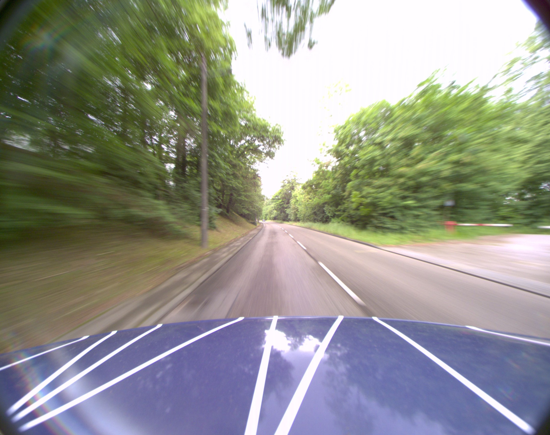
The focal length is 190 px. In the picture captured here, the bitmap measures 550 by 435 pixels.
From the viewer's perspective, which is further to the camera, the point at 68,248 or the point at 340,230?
the point at 340,230

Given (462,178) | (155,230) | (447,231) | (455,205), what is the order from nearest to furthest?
(155,230), (462,178), (447,231), (455,205)

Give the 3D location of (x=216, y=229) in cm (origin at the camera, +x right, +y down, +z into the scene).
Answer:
(-464, 79, 1500)

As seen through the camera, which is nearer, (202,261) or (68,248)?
(68,248)

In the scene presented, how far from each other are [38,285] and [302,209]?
34.5 metres

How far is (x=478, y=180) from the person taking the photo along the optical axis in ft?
36.1

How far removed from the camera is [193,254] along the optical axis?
315 inches

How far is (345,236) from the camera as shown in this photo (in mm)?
14215

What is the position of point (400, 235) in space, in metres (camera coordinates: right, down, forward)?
(7.04, 0.90, 10.94)

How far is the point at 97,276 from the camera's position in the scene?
4.47 m

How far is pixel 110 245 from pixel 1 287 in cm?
275

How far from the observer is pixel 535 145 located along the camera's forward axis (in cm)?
1587

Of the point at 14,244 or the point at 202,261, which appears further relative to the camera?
the point at 202,261

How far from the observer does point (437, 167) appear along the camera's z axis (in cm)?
1073

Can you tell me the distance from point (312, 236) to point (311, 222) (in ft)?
35.1

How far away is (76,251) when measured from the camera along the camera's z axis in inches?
190

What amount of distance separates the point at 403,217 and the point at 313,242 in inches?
213

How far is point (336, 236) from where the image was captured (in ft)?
51.1

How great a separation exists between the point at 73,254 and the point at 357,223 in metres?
20.1

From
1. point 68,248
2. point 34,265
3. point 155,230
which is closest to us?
point 34,265

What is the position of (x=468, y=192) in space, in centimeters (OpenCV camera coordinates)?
(1110, -156, 1112)

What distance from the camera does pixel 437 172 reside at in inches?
406

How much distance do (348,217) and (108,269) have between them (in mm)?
19837
